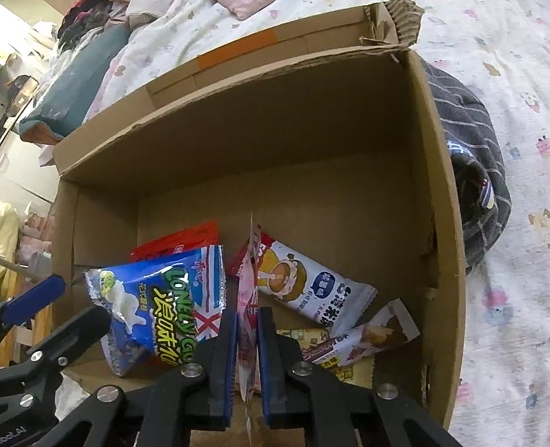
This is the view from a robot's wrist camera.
Question: Is the spot at [359, 62] nearer to the camera than the spot at [142, 227], or the other way round?
Answer: The spot at [359, 62]

Question: Is the spot at [319, 269] nearer to the camera than the thin pink packet seen at [247, 308], or the other way round?
Answer: The thin pink packet seen at [247, 308]

Question: Is the spot at [225, 193] nearer to the camera than the spot at [91, 425], or the other way round?
Answer: The spot at [91, 425]

Question: Is the spot at [473, 315] nearer to the camera than the spot at [222, 367], or the other way round?
Answer: The spot at [222, 367]

Question: In three-dimensional space, how far apart are the spot at [225, 193] and the thin pink packet seen at [247, 308]? I need it in cm.
Answer: Approx. 14.1 cm

